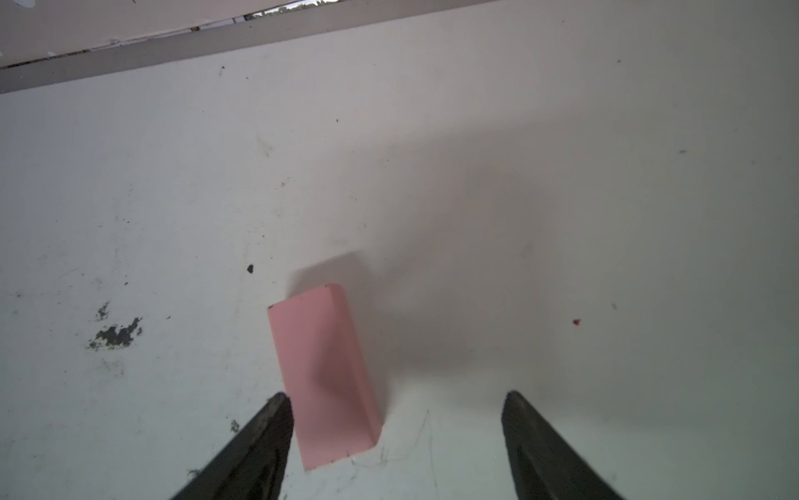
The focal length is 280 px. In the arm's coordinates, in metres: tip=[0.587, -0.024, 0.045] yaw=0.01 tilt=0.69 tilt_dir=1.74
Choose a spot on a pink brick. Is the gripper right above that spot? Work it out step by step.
Pink brick: at (323, 376)
Going straight down, the gripper lands at: (406, 388)
Error right in the picture ≈ -0.031 m
Error up in the picture ≈ 0.005 m
Picture right, in the arm's axes = (cos(yaw), sin(yaw)) = (cos(0.01), sin(0.01)) = (1.000, 0.010)
Picture up, in the arm's axes = (-sin(yaw), cos(yaw)) = (-0.010, 1.000)
Move = error right · picture right + error up · picture up = -0.031 · (1.000, 0.010) + 0.005 · (-0.010, 1.000) = (-0.031, 0.005) m
Target = tip + move = (0.587, -0.024) + (-0.031, 0.005) = (0.556, -0.019) m
Distance to move = √((-0.031)² + 0.005²) = 0.031 m
Lined up (within 0.02 m)? 0.031 ≥ 0.02, so no
